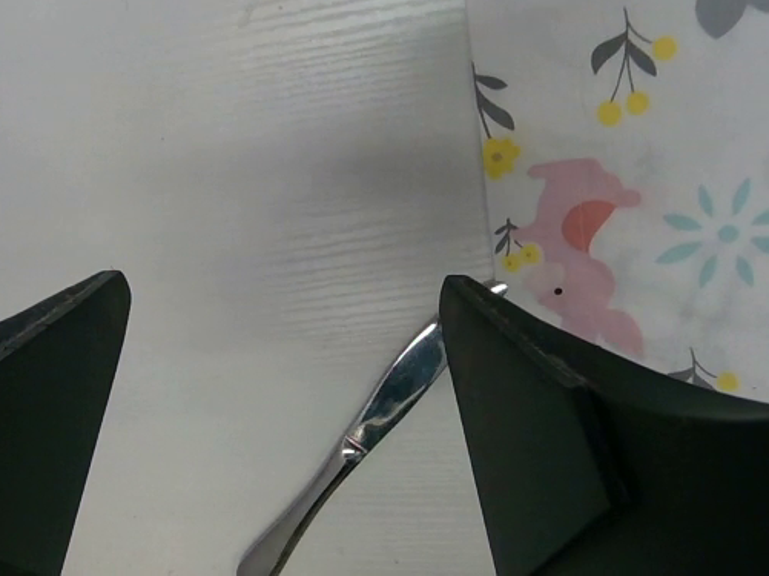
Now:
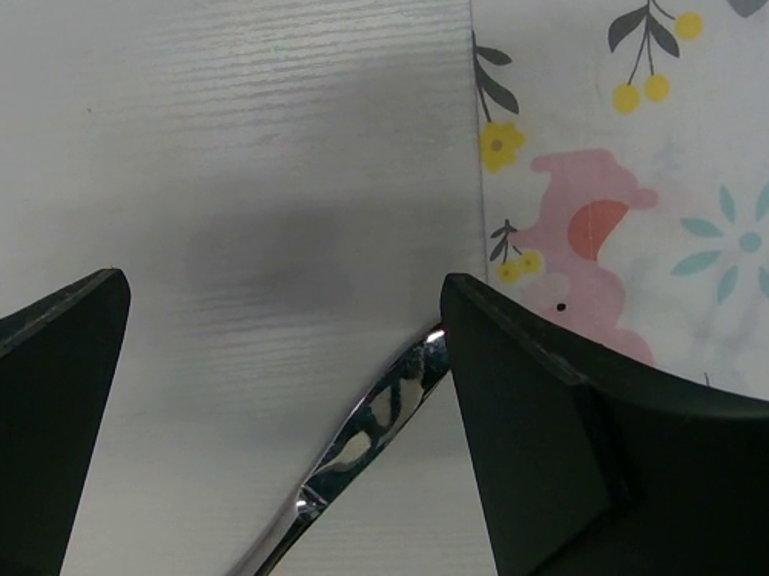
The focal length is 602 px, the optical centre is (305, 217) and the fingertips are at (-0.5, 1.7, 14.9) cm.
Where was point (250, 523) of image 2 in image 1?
[307, 463]
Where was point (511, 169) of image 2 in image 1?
[510, 177]
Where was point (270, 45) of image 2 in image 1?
[304, 81]
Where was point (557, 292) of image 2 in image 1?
[555, 279]
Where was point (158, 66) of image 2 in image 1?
[215, 102]
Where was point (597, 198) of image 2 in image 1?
[587, 199]
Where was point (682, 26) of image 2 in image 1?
[658, 49]
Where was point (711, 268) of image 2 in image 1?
[693, 257]
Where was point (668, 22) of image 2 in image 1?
[645, 45]
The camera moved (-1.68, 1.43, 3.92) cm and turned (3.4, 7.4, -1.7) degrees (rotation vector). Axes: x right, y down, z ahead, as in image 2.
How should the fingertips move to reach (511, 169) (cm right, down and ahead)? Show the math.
Match in image 1: (510, 177)
Lens distortion: small
Without the rotation = (510, 177) rotated by (-3.4, -7.4, 1.7) degrees = (427, 218)
Parallax in x = 427 − 511 = -84 px
Pixels from centre = 427 − 305 = 122 px
Depth = (focal length × move right − pixels from centre × move ahead) ÷ parallax = (602 × (-1.68) − 122 × 3.92) ÷ (-84) = (-1011.36 − 478.24) ÷ (-84) = -1489.6 ÷ (-84) = 17.7 cm
Right of the camera = (x − centre x) × depth ÷ focal length = (511 − 305) × 17.7 ÷ 602 = 6.1 cm
Down from the camera = (y − centre y) × depth ÷ focal length = (169 − 217) × 17.7 ÷ 602 = -1.4 cm
From the fingertips = (right, down, depth) − fingertips = (6.1, -1.4, 17.7) − (-0.5, 1.7, 14.9) = (6.6, -3.1, 2.8) cm
Between the fingers? no
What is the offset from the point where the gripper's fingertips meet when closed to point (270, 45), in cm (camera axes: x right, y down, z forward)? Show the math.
Match in image 1: (304, 81)
Lens distortion: small
Without the rotation = (304, 81) rotated by (-3.4, -7.4, 1.7) degrees = (230, 116)
Parallax in y = 116 − 45 = 71 px
Pixels from centre = 116 − 217 = -101 px
Depth = (focal length × move down − pixels from centre × move ahead) ÷ parallax = (602 × 1.43 − (-101) × 3.92) ÷ 71 = (860.86 − (-395.92)) ÷ 71 = 1256.78 ÷ 71 = 17.7 cm
Right of the camera = (x − centre x) × depth ÷ focal length = (270 − 305) × 17.7 ÷ 602 = -1.0 cm
Down from the camera = (y − centre y) × depth ÷ focal length = (45 − 217) × 17.7 ÷ 602 = -5.1 cm
From the fingertips = (right, down, depth) − fingertips = (-1.0, -5.1, 17.7) − (-0.5, 1.7, 14.9) = (-0.5, -6.8, 2.8) cm
Between the fingers? no
